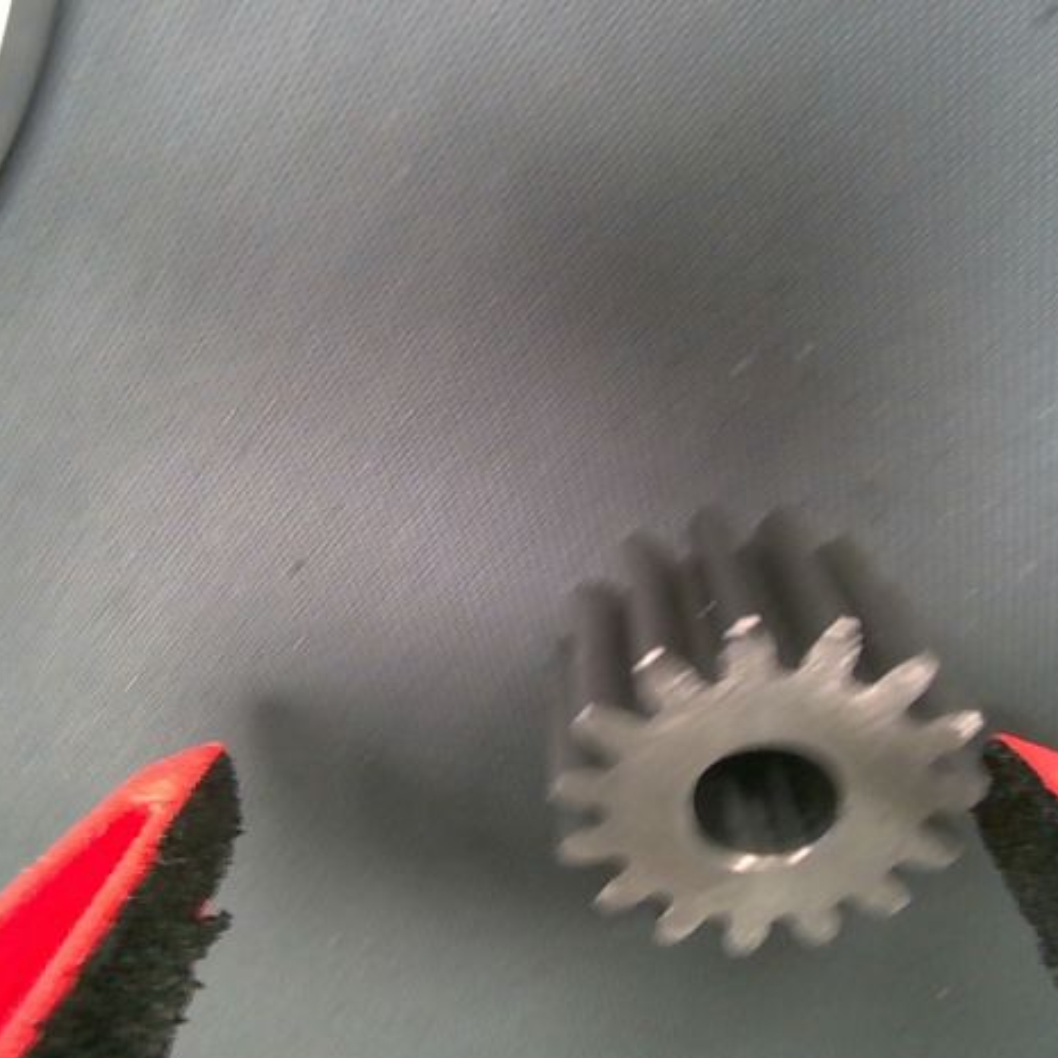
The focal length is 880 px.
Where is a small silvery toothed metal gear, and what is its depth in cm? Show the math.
Pixel: (751, 783)
Edges: (577, 594), (894, 911)
Size in pixels = √((894 − 577)² + (911 − 594)²) = 448 px
Real size ≈ 4.6 cm
Depth = focal length × real size / size in pixels = 880 × 4.6 / 448 = 9.0 cm
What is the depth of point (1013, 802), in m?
0.095
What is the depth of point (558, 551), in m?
0.100
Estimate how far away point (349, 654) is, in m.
0.107
